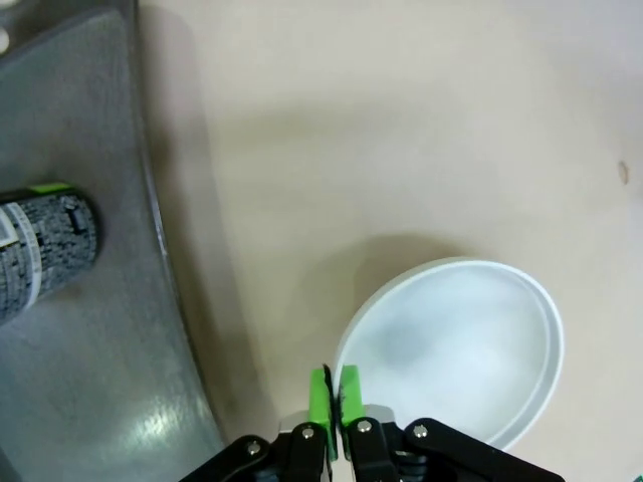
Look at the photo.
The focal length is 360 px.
Tell me the distance from the viewpoint to the spot at pixel (587, 284). Measure in centimetres.
=> ~18.2 cm
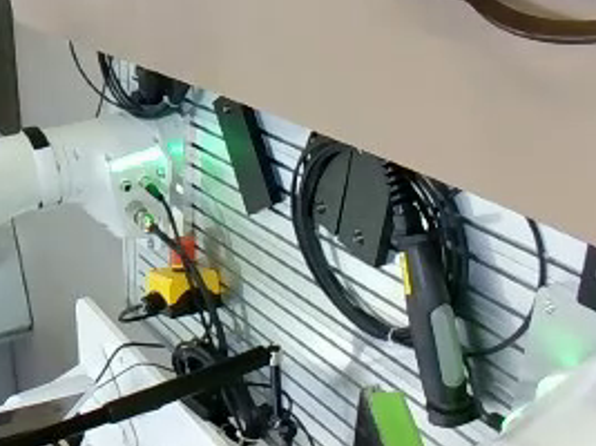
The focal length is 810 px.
Tell me the distance from the viewpoint to the spot at pixel (282, 181). Measure in centimetres.
=> ~93.8 cm
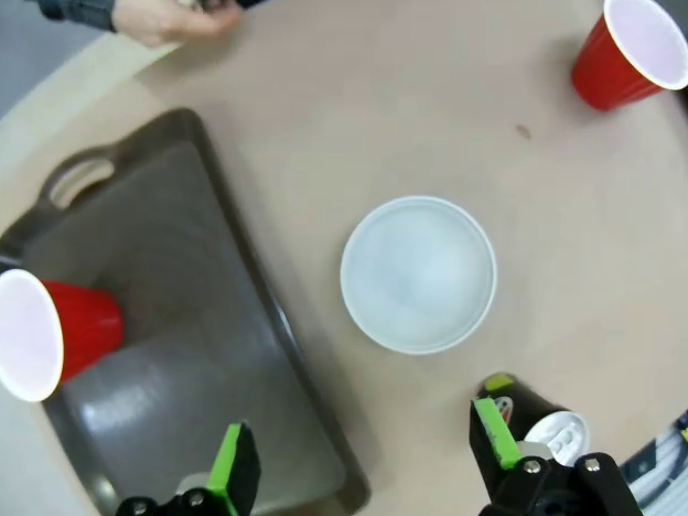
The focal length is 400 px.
Tell me the distance from the viewpoint to the spot at pixel (322, 44). Measure in centimetres.
=> ~33.7 cm
